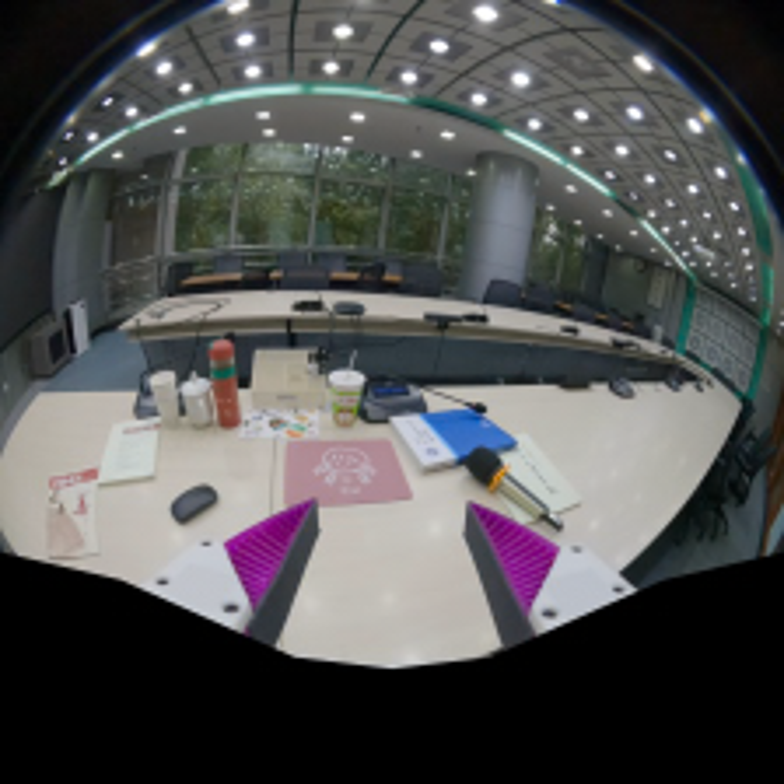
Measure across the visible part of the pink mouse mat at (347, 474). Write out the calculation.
Actual span: about 25.3 cm
Opposite edges: (285, 474), (400, 474)
Span in the image = 400 - 285 = 115 px
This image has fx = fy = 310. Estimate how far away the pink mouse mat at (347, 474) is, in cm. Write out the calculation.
Depth = focal length * actual span / span in the image = 310 * 25.3 / 115 = 68.2 cm
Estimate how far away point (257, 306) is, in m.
1.898
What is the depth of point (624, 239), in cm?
553.5
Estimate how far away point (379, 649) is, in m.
0.310
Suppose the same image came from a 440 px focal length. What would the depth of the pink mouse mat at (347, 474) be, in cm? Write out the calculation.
Depth = focal length * actual span / span in the image = 440 * 25.3 / 115 = 96.8 cm
